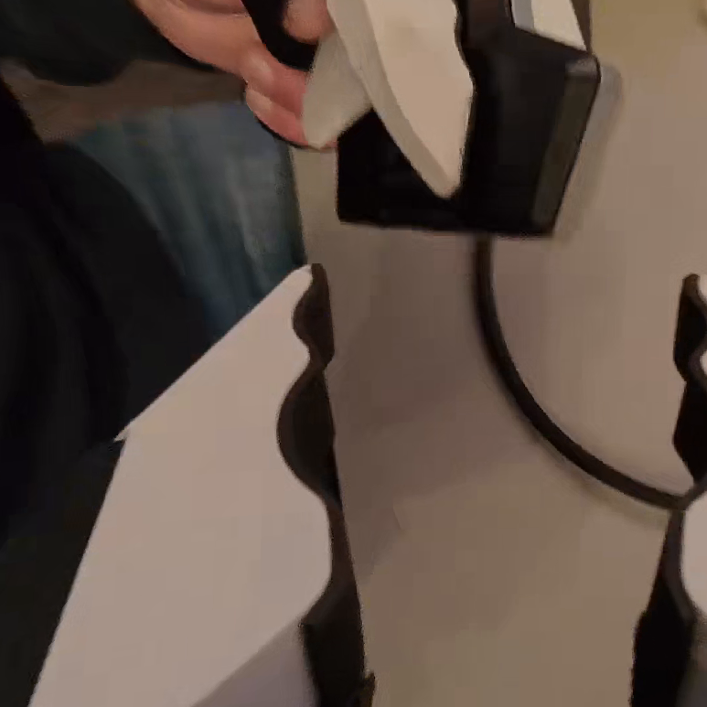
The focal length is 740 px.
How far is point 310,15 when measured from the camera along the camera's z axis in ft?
0.631

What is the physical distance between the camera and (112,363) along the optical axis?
0.364 meters

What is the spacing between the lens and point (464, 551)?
303 mm

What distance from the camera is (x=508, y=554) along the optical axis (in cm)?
29.6

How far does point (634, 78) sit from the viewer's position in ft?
1.204

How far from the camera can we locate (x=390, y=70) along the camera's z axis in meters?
0.162
